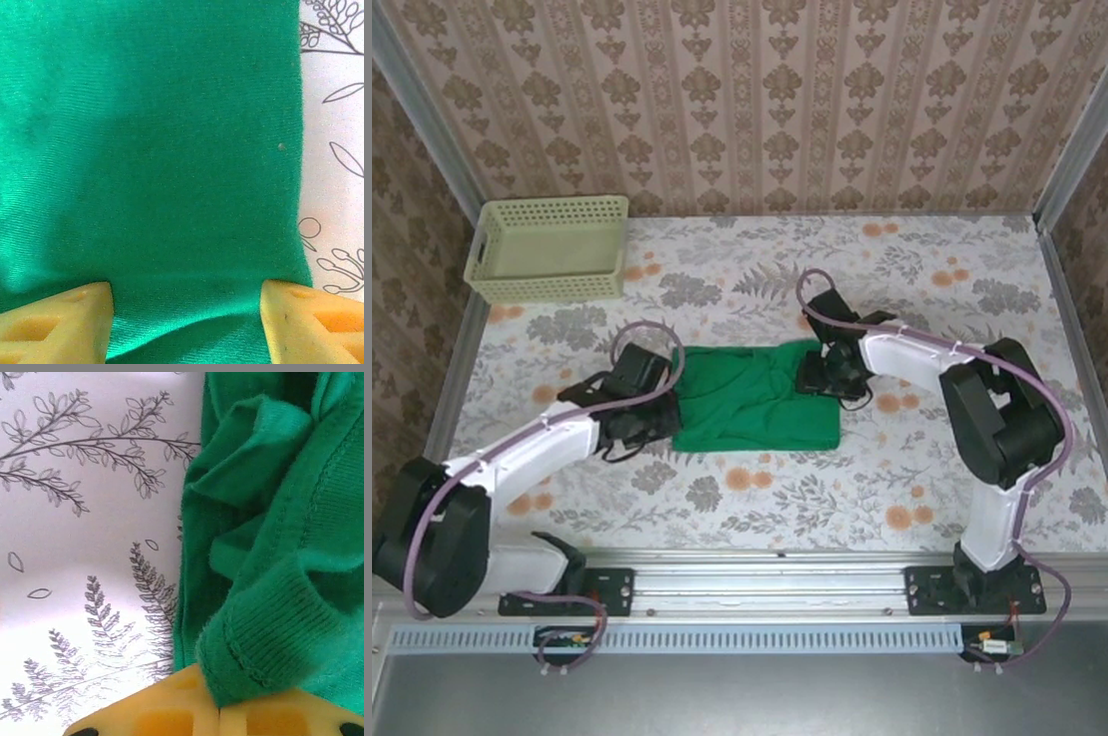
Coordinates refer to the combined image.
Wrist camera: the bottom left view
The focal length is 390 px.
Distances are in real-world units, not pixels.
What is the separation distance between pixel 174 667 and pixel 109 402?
0.301 feet

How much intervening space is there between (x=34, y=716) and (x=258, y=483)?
0.104m

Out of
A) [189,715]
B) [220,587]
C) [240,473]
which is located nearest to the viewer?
[189,715]

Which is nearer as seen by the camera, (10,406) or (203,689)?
(203,689)

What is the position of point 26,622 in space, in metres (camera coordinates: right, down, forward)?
(-0.049, 0.022, 0.128)

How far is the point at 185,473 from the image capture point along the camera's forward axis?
0.434ft

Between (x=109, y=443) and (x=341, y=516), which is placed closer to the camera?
(x=341, y=516)

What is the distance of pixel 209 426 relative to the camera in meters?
0.129

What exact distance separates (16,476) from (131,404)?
0.042 meters

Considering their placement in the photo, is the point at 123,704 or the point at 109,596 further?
the point at 109,596

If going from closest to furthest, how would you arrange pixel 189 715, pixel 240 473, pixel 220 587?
pixel 189 715
pixel 240 473
pixel 220 587

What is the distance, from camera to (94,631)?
133 mm

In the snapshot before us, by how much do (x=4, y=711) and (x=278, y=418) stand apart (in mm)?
123

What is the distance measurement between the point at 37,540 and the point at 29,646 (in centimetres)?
3.4

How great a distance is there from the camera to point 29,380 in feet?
0.387

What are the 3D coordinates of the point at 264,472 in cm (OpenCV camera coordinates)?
(2.4, -2.3, 10.9)

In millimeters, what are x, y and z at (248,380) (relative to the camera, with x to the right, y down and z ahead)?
(21, -56, 121)

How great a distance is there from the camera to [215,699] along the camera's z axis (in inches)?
2.84

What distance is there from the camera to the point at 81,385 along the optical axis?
121mm

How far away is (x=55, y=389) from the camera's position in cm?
12.0

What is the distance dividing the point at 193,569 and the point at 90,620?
38 millimetres

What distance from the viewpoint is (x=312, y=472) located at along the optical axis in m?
0.087

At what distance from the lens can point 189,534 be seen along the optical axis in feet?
0.425
